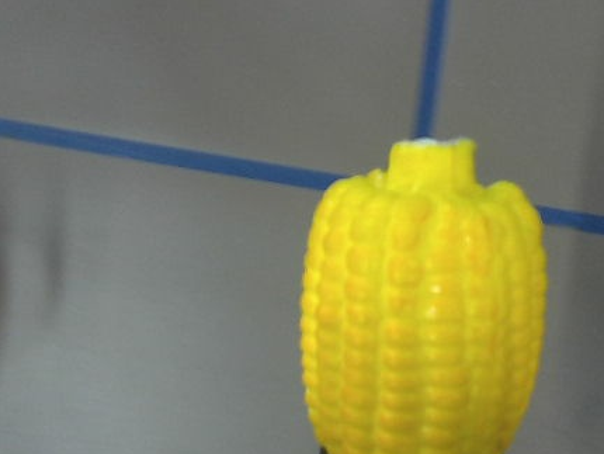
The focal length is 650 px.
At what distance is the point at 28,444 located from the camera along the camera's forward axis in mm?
367

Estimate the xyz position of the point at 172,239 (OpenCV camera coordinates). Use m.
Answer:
(-0.069, 0.007, 0.357)

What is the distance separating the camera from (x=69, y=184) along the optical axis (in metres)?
0.362

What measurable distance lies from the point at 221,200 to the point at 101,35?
4.22 inches

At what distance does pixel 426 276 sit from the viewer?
0.119 meters

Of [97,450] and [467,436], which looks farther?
[97,450]

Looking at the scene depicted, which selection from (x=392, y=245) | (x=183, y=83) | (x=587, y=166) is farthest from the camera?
(x=183, y=83)

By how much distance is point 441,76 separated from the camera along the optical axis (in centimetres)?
34.0

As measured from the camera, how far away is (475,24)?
0.337 m

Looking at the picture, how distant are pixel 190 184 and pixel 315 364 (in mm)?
236

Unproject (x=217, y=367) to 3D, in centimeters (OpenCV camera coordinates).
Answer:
(-4.6, 7.6, 35.5)

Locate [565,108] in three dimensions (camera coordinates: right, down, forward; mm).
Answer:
(138, -62, 333)

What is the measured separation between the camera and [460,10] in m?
0.338

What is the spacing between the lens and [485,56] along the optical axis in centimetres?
33.7

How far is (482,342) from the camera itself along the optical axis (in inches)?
4.67

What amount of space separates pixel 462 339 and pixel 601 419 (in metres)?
0.264

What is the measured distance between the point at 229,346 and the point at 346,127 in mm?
133

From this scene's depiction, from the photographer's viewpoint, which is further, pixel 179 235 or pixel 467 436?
pixel 179 235

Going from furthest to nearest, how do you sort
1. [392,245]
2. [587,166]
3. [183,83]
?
1. [183,83]
2. [587,166]
3. [392,245]

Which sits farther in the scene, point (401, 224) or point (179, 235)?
point (179, 235)

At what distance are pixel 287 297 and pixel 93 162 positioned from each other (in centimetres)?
12.6

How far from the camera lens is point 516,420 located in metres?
0.128

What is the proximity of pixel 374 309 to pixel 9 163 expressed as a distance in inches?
11.87
